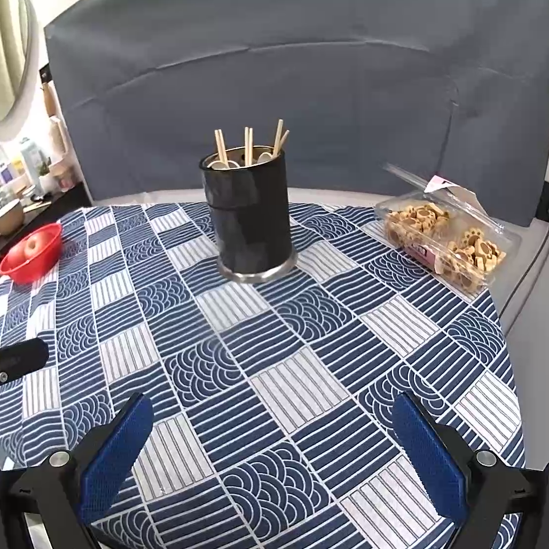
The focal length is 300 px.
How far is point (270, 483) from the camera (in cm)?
22.6
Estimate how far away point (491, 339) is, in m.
0.298
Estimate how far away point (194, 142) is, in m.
0.577
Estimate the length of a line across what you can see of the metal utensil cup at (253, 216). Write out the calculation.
Real span ≈ 9.7 cm
Opposite edges: (212, 221), (288, 212)
Apparent span = √((288 − 212)² + (221 − 212)²) = 77 px
